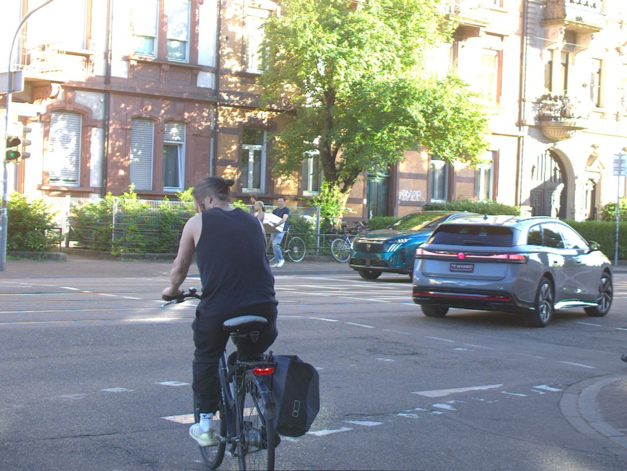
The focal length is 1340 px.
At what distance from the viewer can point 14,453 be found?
8161 millimetres

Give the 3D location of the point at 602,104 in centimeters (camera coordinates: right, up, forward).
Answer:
(1151, 518, 5345)

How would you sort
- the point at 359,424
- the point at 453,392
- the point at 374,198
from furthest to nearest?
1. the point at 374,198
2. the point at 453,392
3. the point at 359,424

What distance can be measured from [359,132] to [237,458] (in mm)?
30576

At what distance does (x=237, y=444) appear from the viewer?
24.6ft

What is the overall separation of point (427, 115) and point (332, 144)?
3.40 meters

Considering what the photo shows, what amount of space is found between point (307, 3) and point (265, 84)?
4552 millimetres

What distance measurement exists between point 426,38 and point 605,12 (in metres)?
15.3

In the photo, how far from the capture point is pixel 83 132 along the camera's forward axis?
37.1 metres

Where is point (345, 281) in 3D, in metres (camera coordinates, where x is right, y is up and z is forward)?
(0.67, -0.95, 28.36)

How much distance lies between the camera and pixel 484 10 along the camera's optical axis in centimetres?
4821

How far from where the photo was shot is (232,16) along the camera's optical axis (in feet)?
132

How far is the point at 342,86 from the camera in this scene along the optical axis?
37719mm

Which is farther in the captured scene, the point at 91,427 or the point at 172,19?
the point at 172,19

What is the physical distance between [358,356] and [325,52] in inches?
887

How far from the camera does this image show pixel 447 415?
11.0 metres

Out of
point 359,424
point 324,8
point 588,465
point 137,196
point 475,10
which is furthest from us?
point 475,10

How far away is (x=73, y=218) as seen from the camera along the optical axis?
36.6 m

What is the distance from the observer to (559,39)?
50.8 metres

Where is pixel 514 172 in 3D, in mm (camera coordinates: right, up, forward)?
(7451, 2299, 49773)

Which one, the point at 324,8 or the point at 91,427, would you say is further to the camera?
the point at 324,8

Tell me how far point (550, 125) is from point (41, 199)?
2466cm

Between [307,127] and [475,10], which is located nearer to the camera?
[307,127]
